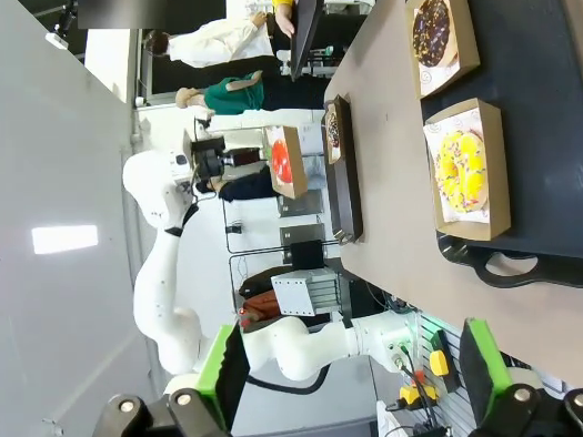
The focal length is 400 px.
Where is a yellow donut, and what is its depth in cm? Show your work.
Position in the image: (460, 165)
Edge pixels: (458, 131), (463, 212)
Apparent size = √((463 − 458)² + (212 − 131)²) = 81 px
Actual size ≈ 9.1 cm
Depth = focal length × actual size / apparent size = 400 × 9.1 / 81 = 44.9 cm
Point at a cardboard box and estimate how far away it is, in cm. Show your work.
Position in the image: (282, 149)
Edge pixels: (278, 127), (292, 197)
Apparent size = √((292 − 278)² + (197 − 127)²) = 71 px
Actual size ≈ 13.8 cm
Depth = focal length × actual size / apparent size = 400 × 13.8 / 71 = 77.7 cm
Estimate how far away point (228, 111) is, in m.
2.939
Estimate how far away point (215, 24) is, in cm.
213.1
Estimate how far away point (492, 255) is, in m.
0.433
